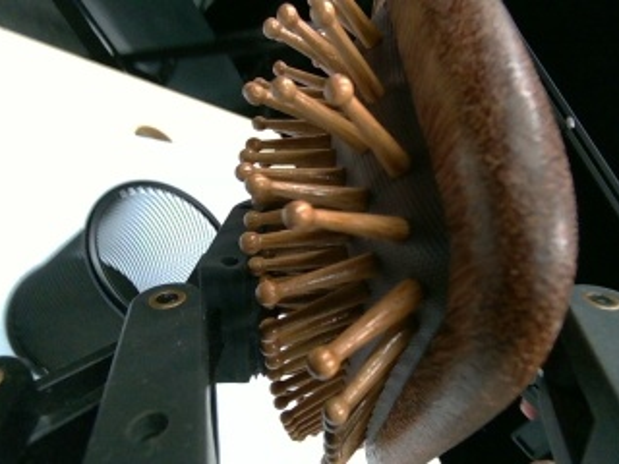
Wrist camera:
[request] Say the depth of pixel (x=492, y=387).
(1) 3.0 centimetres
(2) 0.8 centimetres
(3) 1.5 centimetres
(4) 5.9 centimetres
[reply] (4)
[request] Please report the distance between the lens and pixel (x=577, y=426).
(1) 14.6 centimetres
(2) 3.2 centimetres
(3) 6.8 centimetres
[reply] (3)
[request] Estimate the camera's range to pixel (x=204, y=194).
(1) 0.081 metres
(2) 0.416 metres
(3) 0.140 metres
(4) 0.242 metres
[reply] (2)
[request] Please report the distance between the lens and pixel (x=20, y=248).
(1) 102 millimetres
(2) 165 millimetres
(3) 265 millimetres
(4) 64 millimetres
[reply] (3)
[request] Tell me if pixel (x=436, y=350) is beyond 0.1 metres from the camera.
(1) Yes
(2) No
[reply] (2)
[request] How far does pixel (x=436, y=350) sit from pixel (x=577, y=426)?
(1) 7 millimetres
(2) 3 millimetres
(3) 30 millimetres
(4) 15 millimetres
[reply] (3)
